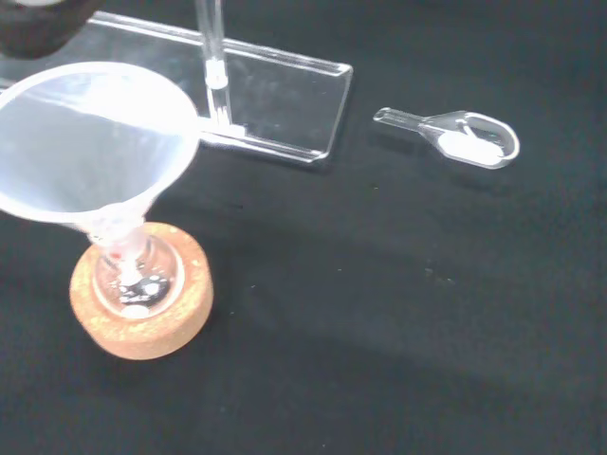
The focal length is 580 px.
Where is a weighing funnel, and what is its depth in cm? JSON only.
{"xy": [465, 137], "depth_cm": 43.7}
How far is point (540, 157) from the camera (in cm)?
44.1
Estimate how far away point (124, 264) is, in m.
0.31
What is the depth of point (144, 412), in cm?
33.3
